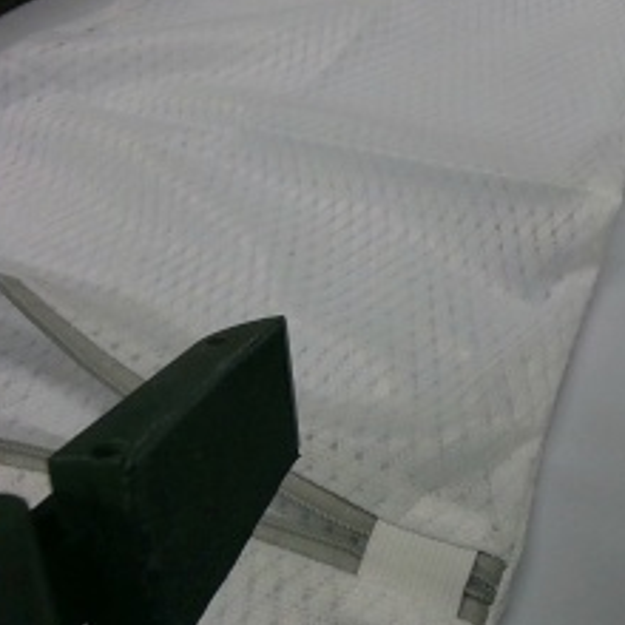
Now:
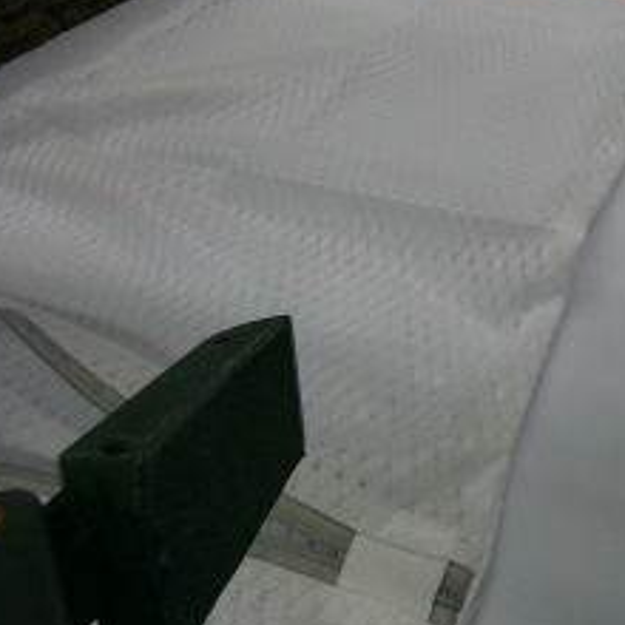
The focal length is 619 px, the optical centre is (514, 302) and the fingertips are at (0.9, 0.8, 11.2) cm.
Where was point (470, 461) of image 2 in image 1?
[500, 442]
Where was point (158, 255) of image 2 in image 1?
[164, 218]
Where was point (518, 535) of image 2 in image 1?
[552, 523]
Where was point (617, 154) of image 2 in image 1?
out of view
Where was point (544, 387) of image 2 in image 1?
[577, 363]
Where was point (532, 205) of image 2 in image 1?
[563, 168]
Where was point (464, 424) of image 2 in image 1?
[493, 402]
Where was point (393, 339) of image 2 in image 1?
[414, 310]
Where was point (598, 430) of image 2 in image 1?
out of view
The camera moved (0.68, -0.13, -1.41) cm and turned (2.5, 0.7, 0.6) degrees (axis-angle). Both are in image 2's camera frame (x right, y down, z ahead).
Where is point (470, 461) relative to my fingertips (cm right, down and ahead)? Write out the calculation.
Match in image 1: (500, 442)
Lens distortion: small
Without the rotation = (500, 442) rotated by (-2.5, -0.7, -0.6) degrees = (494, 471)
Disparity in x = 494 - 470 = 24 px
Pixels from centre = 494 - 514 = -20 px
Depth = (focal length × move right - pixels from centre × move ahead) / disparity = (619 × 0.68 - (-20) × (-1.41)) / 24 = (420.92 - 28.2) / 24 = 392.72 / 24 = 16.4 cm
Right of the camera = (x - centre x) × depth / focal length = (470 - 514) × 16.4 / 619 = -1.2 cm
Down from the camera = (y - centre y) × depth / focal length = (461 - 302) × 16.4 / 619 = 4.2 cm
Offset = (right, down, depth) - fingertips = (-1.2, 4.2, 16.4) - (0.9, 0.8, 11.2) = (-2.1, 3.4, 5.2) cm
Between the fingers? no
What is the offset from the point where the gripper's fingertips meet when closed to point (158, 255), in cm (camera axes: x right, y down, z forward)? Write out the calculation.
Match in image 1: (164, 218)
Lens distortion: small
Without the rotation = (164, 218) rotated by (-2.5, -0.7, -0.6) degrees = (155, 249)
Disparity in y = 249 - 255 = -6 px, too small to triangulate
Estimated depth ≈ 21.9 cm
Right of the camera = (x - centre x) × depth / focal length = (158 - 514) × 21.9 / 619 = -12.6 cm
Down from the camera = (y - centre y) × depth / focal length = (255 - 302) × 21.9 / 619 = -1.7 cm
Offset = (right, down, depth) - fingertips = (-12.6, -1.7, 21.9) - (0.9, 0.8, 11.2) = (-13.5, -2.5, 10.7) cm
Between the fingers? no
